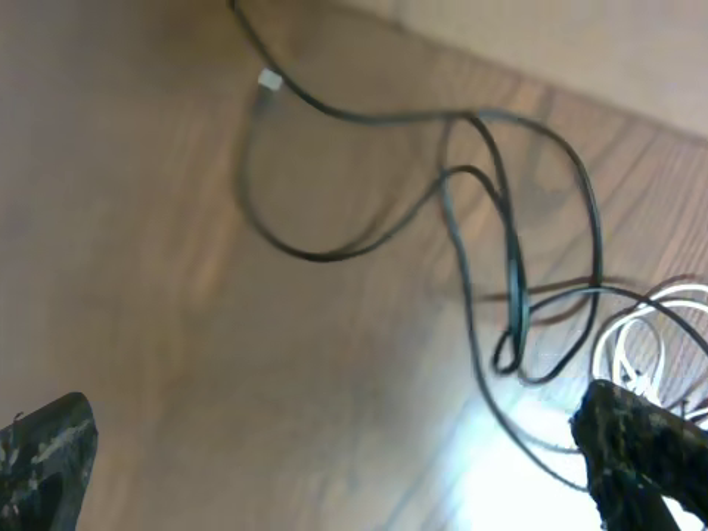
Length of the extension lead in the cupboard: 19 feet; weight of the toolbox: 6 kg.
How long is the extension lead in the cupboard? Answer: 19 feet
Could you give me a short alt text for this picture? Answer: Loose black and white cables lie on a brown surface between two dark gripper fingertips.
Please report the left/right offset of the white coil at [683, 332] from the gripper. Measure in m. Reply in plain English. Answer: Something like 0.261 m to the right.
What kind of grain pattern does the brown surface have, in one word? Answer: Wood
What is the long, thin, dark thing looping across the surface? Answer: It is a black cable.
